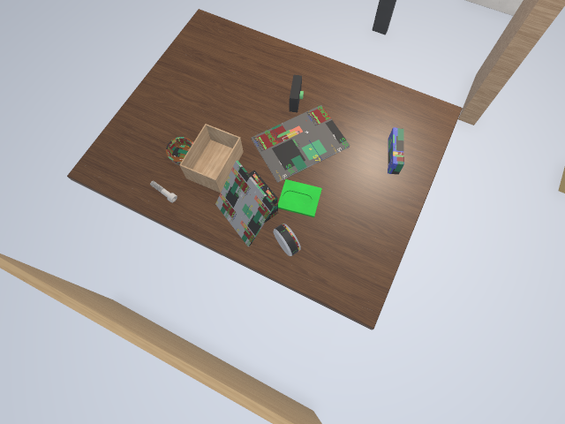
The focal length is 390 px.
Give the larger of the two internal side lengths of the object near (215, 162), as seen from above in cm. 14.1
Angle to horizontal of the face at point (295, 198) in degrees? 1
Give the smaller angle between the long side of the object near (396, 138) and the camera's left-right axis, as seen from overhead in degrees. 84
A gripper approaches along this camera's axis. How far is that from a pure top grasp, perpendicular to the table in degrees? 22
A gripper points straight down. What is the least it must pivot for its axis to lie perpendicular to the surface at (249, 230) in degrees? 58
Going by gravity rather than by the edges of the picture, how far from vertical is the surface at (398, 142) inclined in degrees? 90
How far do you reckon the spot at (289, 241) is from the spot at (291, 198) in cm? 17.2
